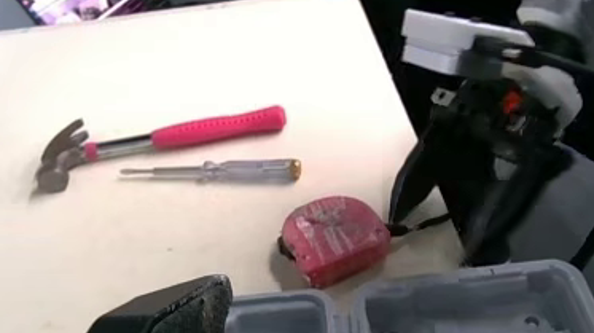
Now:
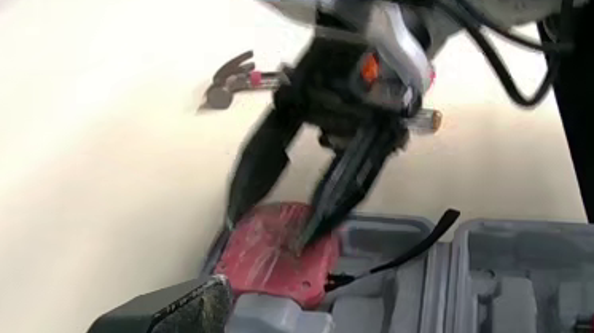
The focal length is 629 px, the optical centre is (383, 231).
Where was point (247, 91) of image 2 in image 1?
[84, 167]
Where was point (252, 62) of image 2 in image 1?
[84, 132]
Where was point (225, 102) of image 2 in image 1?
[60, 184]
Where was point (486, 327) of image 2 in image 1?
out of view
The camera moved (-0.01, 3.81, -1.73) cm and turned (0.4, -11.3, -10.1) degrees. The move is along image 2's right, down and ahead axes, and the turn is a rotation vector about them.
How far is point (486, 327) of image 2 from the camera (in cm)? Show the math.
Same point in image 1: out of view, so can't triangulate
Depth by eye ≈ 28.2 cm
